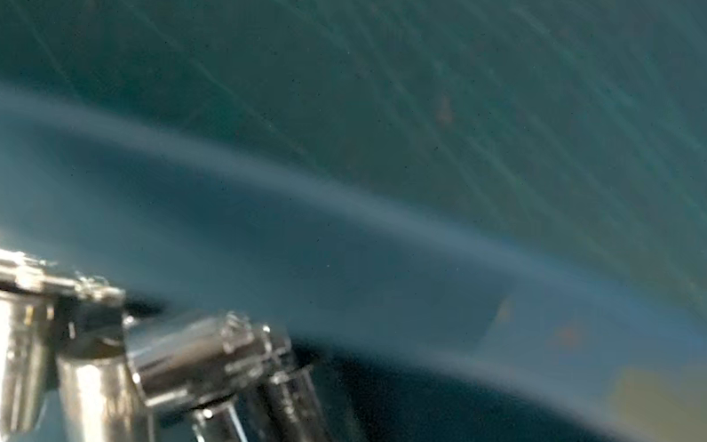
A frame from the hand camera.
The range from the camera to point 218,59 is 85 mm.
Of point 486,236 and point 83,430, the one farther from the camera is point 486,236.
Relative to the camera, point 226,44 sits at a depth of 85 mm.
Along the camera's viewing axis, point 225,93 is 86 mm out.
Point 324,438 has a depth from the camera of 90 mm.
